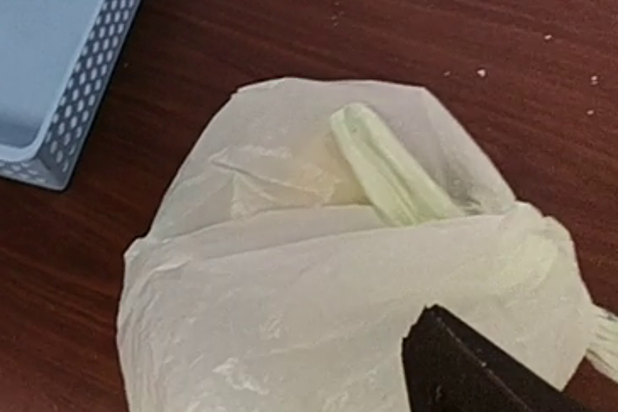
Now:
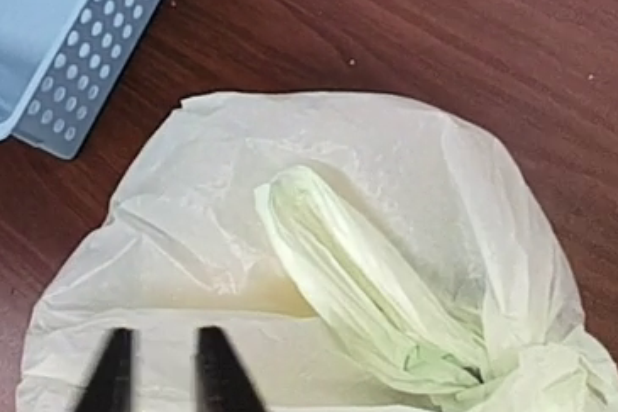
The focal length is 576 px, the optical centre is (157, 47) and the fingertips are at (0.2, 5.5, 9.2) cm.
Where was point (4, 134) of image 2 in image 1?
[29, 156]
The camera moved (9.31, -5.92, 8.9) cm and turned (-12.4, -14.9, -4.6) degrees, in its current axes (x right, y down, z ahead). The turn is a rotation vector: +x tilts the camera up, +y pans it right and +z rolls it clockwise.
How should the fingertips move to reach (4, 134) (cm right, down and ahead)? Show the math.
In image 1: (29, 156)
Lens distortion: small
Corrected for the turn = (29, 156) rotated by (12.4, 14.9, 4.6) degrees = (179, 24)
Parallax in x = 179 - 4 = 175 px
Pixels from centre = 179 - 157 = 22 px
Depth = (focal length * move right - pixels from centre * move ahead) / parallax = (576 * 9.31 - 22 * 8.9) / 175 = (5362.56 - 195.8) / 175 = 5166.76 / 175 = 29.5 cm
Right of the camera ~ -8.1 cm
Down from the camera ~ 4.6 cm
Offset = (right, down, depth) - fingertips = (-8.1, 4.6, 29.5) - (0.2, 5.5, 9.2) = (-8.3, -0.9, 20.3) cm
Between the fingers? no
